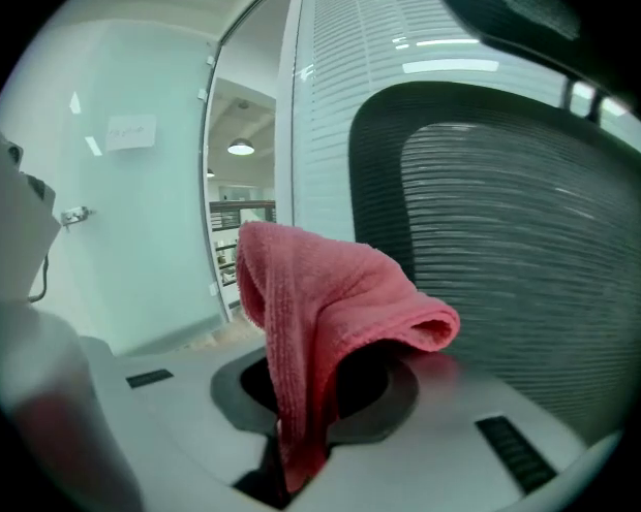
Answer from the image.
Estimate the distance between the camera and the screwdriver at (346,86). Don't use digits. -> Not in the image
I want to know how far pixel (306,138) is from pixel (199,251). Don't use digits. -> One hundred one centimetres
